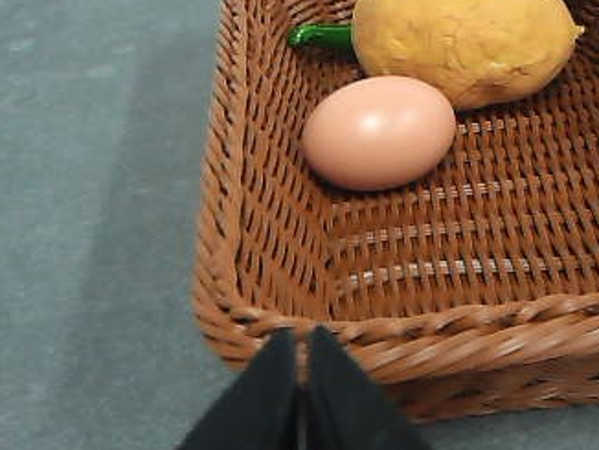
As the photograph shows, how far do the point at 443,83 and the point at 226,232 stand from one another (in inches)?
5.55

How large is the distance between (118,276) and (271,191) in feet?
0.266

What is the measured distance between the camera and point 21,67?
49.6 cm

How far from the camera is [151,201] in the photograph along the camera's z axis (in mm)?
367

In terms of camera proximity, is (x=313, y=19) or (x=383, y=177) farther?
(x=313, y=19)

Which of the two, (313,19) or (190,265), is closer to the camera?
(190,265)

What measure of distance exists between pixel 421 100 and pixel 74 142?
7.47 inches

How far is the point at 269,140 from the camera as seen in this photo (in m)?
0.311

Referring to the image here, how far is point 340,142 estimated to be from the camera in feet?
1.016

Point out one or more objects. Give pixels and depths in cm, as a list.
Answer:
- pale egg (379, 131): 30.8 cm
- wicker basket (252, 261): 24.6 cm
- orange round fruit (463, 32): 32.9 cm

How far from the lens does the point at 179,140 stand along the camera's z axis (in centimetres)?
40.4

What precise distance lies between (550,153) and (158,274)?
0.164 meters

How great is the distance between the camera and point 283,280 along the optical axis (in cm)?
26.3

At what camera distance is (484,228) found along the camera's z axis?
30.7cm

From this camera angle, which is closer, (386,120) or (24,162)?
(386,120)

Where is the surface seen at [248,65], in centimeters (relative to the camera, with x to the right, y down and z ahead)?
(-2.0, -6.5, 33.3)

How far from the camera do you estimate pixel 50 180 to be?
1.287 feet

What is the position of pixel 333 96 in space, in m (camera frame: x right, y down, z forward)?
(0.013, -0.050, 0.321)
